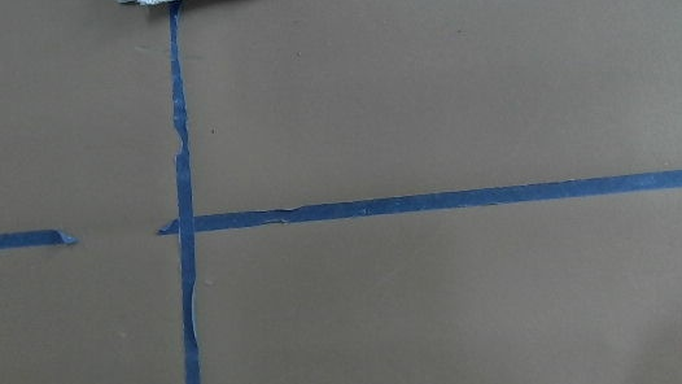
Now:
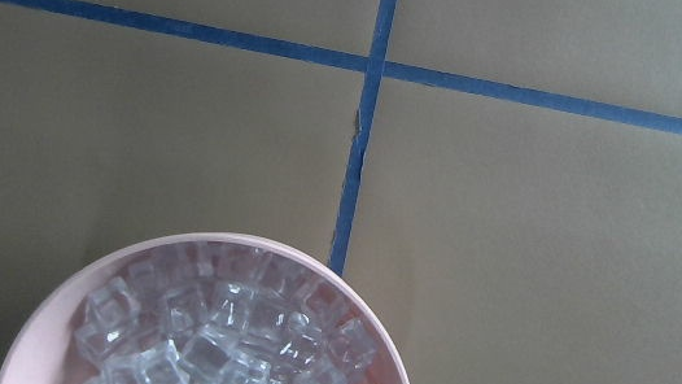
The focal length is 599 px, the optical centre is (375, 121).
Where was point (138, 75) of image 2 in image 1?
[617, 243]
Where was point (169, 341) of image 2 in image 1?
out of view
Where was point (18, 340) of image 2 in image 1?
out of view
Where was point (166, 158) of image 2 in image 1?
[677, 324]
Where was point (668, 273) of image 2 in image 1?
out of view
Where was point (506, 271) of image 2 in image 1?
out of view
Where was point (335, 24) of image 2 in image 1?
out of view
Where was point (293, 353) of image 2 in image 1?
out of view
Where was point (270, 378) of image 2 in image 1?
out of view
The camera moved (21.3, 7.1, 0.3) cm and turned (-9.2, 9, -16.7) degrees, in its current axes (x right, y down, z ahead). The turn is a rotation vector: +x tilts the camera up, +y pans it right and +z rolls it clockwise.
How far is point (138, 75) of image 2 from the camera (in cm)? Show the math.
Same point in image 1: (617, 243)
Lens distortion: small
Without the rotation = (617, 243) rotated by (9.2, -9, 16.7) degrees = (482, 190)
Disparity in x = 482 - 138 = 344 px
Pixels from centre = 482 - 375 = 107 px
Depth = (focal length × move right - pixels from centre × move ahead) / disparity = (599 × 21.3 - 107 × 0.3) / 344 = (12758.7 - 32.1) / 344 = 12726.6 / 344 = 37.0 cm
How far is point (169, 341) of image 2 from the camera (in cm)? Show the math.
Same point in image 1: out of view, so can't triangulate
Depth ≈ 31.7 cm
